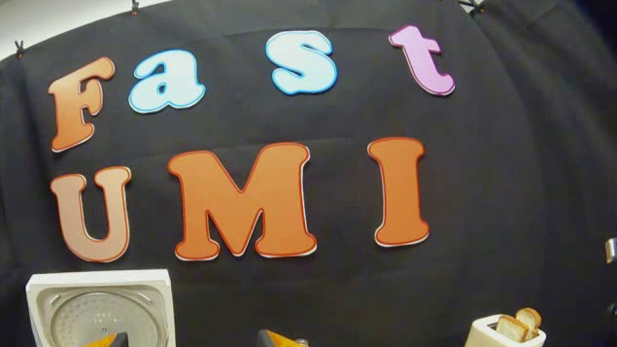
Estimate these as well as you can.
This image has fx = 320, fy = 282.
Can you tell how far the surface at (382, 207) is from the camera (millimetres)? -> 759 millimetres
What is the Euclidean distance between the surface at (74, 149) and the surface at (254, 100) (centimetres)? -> 61 centimetres
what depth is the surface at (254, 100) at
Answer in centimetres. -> 80 centimetres
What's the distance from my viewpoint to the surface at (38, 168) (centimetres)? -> 80 centimetres
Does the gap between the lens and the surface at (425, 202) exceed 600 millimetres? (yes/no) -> Yes
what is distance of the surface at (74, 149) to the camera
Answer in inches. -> 31 inches
